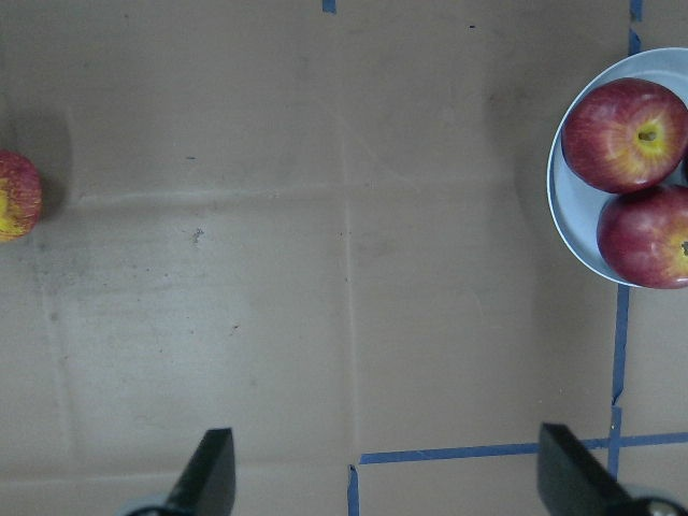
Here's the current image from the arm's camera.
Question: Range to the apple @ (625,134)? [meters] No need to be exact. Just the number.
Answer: 0.33

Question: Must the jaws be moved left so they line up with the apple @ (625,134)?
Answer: no

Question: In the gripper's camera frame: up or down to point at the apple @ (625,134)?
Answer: up

